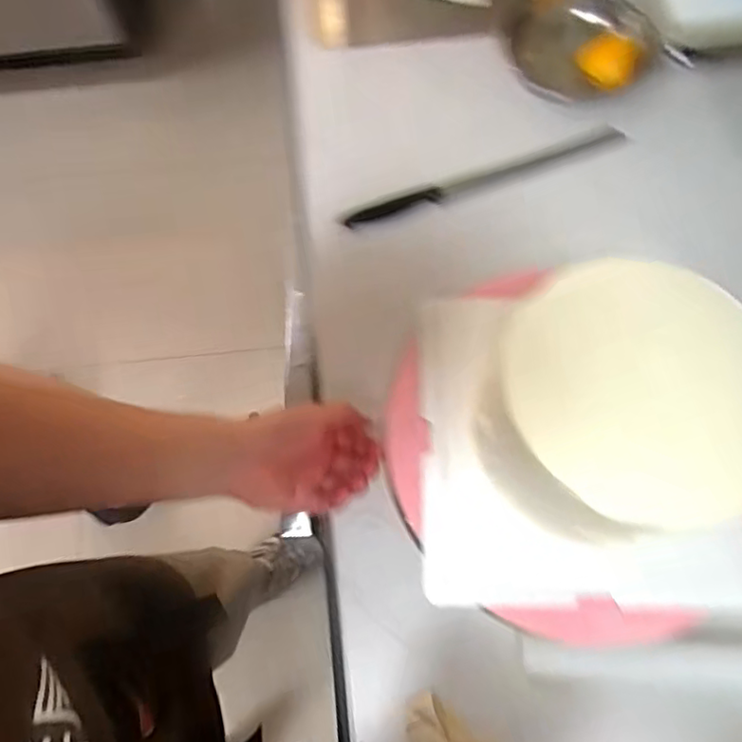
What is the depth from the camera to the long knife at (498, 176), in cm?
71.0
